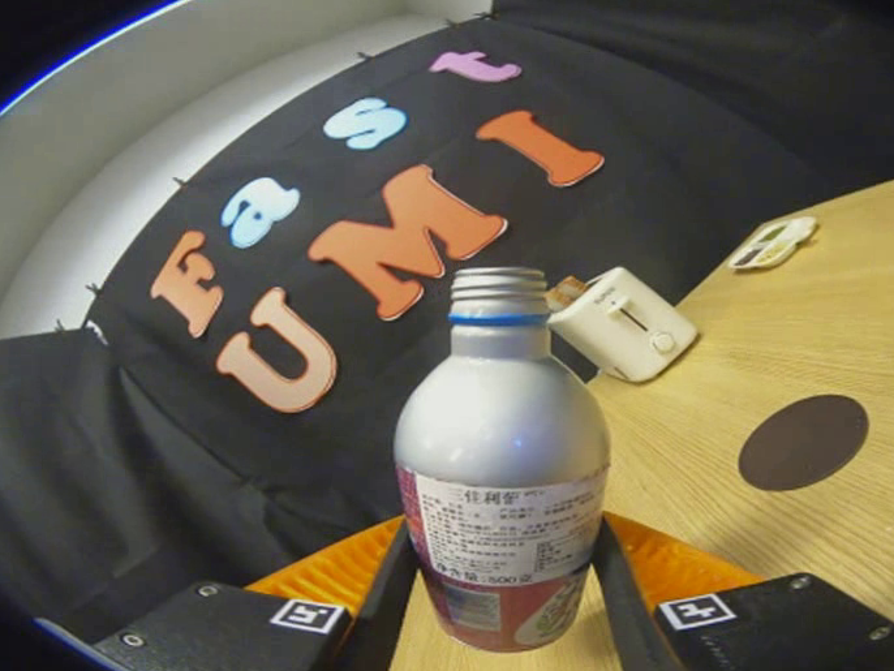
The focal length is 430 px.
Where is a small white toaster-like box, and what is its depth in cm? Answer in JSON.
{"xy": [626, 325], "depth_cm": 55.4}
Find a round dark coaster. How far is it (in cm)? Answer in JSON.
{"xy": [803, 442], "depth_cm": 23.4}
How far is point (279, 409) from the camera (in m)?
1.02
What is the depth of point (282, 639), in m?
0.06
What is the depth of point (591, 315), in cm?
56.8
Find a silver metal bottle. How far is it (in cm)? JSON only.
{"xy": [502, 433], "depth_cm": 10.0}
